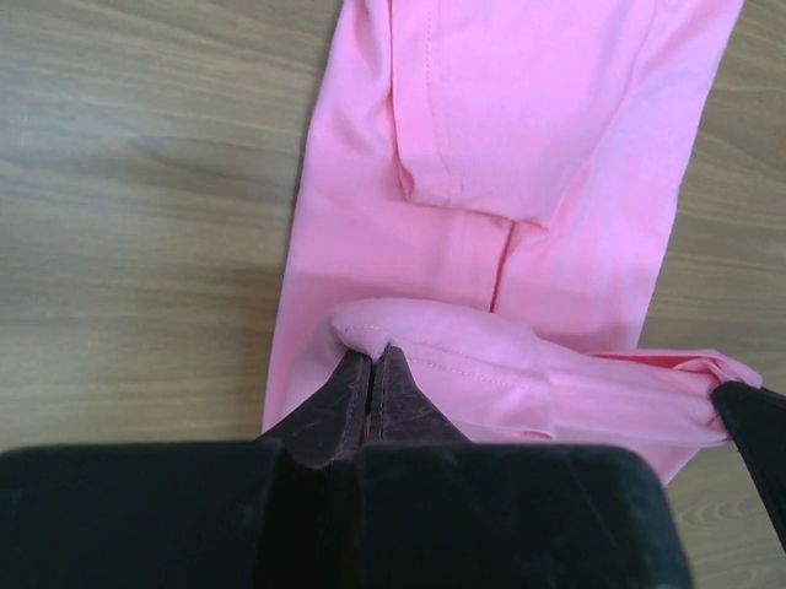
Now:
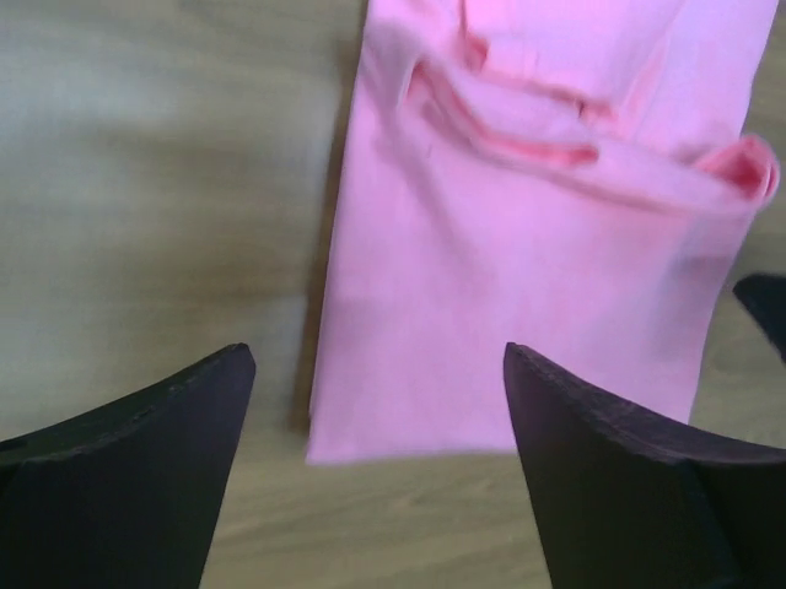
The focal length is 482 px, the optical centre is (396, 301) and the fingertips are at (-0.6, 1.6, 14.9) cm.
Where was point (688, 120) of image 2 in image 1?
[618, 228]
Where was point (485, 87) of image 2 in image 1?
[417, 212]
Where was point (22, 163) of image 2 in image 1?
out of view
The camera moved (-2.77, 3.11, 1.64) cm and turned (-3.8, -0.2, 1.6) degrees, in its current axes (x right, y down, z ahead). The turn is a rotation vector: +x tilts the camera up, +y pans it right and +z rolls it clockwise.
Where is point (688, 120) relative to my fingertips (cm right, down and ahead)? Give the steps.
In image 1: (618, 228)
Lens distortion: small
Corrected for the turn = (618, 228) rotated by (3.8, 0.2, -1.6) degrees = (620, 188)
Disparity in x = 620 - 688 = -68 px
Pixels from centre = 620 - 396 = 224 px
Depth = (focal length · move right - pixels from centre · move ahead) / disparity = (482 · (-2.77) - 224 · 1.64) / (-68) = (-1335.14 - 367.36) / (-68) = -1702.5 / (-68) = 25.0 cm
Right of the camera ≈ 15.3 cm
Down from the camera ≈ -9.5 cm
Offset = (right, down, depth) - fingertips = (15.3, -9.5, 25.0) - (-0.6, 1.6, 14.9) = (15.9, -11.1, 10.1) cm
Is that point where the fingertips would close? no
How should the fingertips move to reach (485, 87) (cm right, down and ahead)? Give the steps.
In image 1: (417, 212)
Lens distortion: small
Corrected for the turn = (417, 212) rotated by (3.8, 0.2, -1.6) degrees = (416, 178)
Disparity in y = 178 - 87 = 91 px
Pixels from centre = 178 - 301 = -123 px
Depth = (focal length · move down - pixels from centre · move ahead) / disparity = (482 · 3.11 - (-123) · 1.64) / 91 = (1499.02 - (-201.72)) / 91 = 1700.74 / 91 = 18.7 cm
Right of the camera = (x - centre x) · depth / focal length = (485 - 396) · 18.7 / 482 = 3.5 cm
Down from the camera = (y - centre y) · depth / focal length = (87 - 301) · 18.7 / 482 = -8.3 cm
Offset = (right, down, depth) - fingertips = (3.5, -8.3, 18.7) - (-0.6, 1.6, 14.9) = (4.1, -9.9, 3.8) cm
Is that point where the fingertips would close? no
